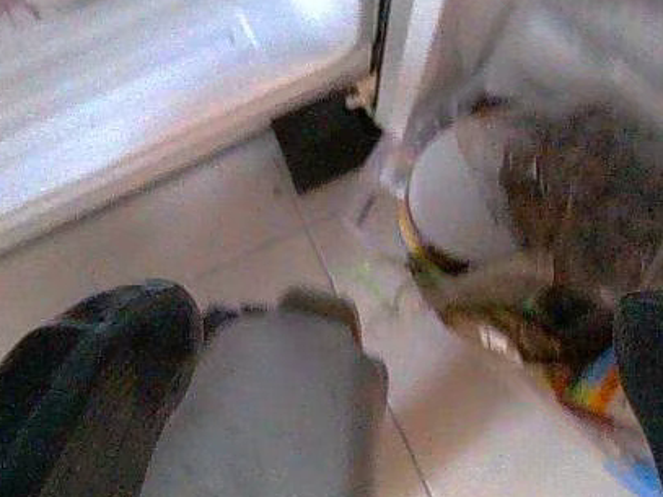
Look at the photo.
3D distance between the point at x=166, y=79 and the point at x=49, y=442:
16.7 in
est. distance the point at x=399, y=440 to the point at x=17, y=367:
18.9 in
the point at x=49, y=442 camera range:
2.5 in
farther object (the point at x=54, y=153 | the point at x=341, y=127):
The point at x=341, y=127
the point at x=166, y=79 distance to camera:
17.9 in
